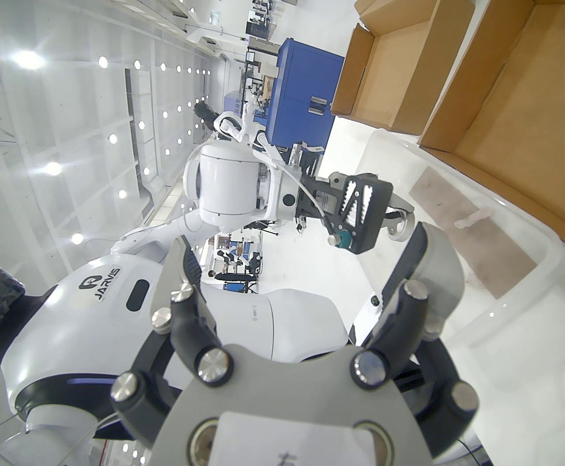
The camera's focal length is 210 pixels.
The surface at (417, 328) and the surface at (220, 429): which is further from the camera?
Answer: the surface at (417, 328)
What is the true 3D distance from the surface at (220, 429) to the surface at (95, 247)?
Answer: 578.4 cm
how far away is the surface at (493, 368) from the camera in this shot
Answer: 23.8 cm
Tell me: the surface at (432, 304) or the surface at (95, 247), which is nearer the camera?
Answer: the surface at (432, 304)
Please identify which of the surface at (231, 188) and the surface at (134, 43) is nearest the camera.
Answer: the surface at (231, 188)
